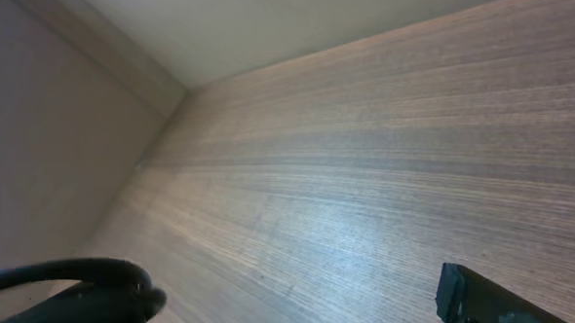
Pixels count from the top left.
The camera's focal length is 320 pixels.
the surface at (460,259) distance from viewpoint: 22.7cm
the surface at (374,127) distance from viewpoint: 36.0cm
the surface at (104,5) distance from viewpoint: 76.1cm
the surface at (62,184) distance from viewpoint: 78.0cm
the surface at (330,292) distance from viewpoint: 28.1cm
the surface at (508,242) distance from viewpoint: 21.3cm
